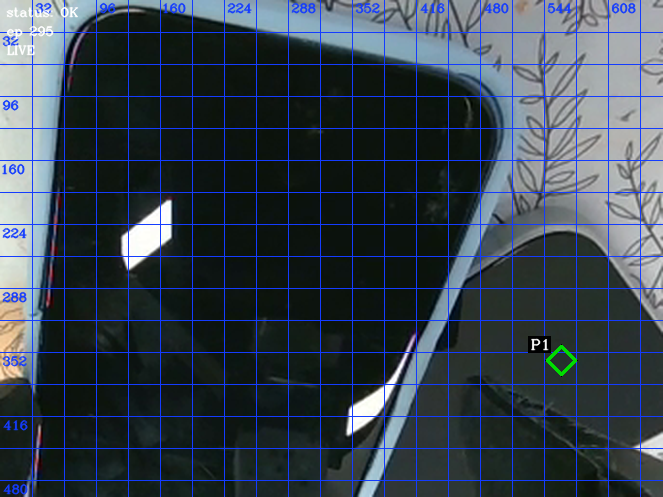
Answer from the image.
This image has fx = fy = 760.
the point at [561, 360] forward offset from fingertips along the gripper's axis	12 millimeters
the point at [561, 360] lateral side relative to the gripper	right
